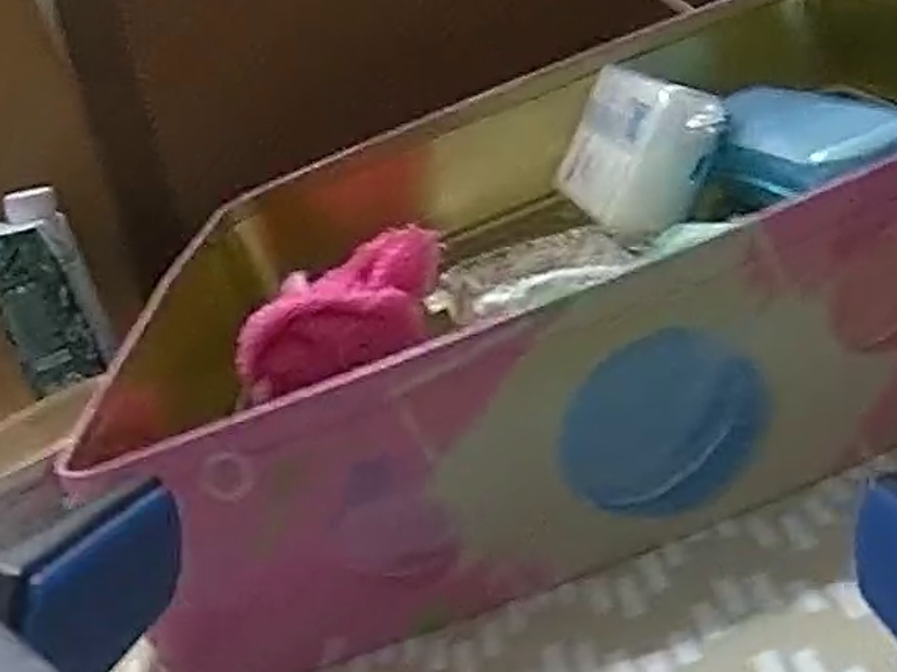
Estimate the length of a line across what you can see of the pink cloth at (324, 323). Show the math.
Physical size ≈ 8.1 cm
Edges: (236, 364), (438, 271)
Size in the image = √((438 − 236)² + (364 − 271)²) = 222 px
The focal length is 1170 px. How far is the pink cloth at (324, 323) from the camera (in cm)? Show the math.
Distance from the camera = focal length × physical size ÷ size in the image = 1170 × 8.1 ÷ 222 = 42.7 cm
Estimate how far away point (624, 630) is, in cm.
24.5
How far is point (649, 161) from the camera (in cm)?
44.5
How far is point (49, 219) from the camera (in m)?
0.586
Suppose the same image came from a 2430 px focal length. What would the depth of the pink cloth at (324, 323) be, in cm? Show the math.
Distance from the camera = focal length × physical size ÷ size in the image = 2430 × 8.1 ÷ 222 = 88.7 cm
